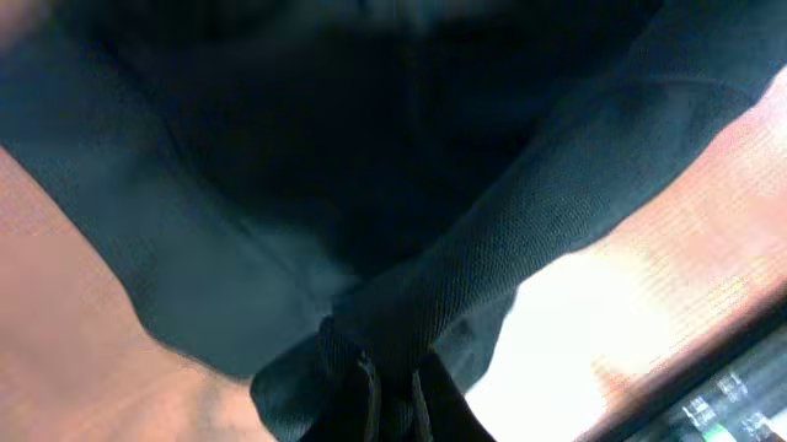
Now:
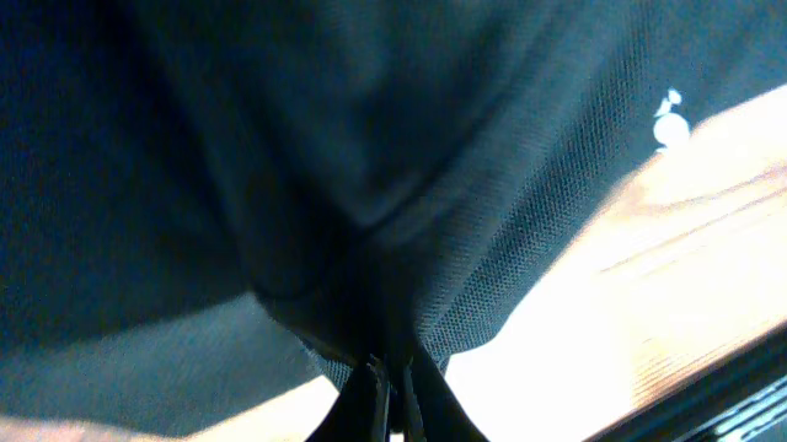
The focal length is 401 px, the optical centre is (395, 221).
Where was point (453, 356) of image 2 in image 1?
hidden
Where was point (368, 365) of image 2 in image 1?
on the gripper
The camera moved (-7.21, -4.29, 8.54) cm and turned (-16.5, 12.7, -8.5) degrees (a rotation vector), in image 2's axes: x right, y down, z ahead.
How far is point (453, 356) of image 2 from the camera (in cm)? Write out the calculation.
In image 1: hidden, so can't triangulate
Depth ≈ 15.7 cm
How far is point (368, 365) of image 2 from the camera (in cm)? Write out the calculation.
In image 1: it moves with the camera, so can't triangulate
Depth ≈ 7.8 cm
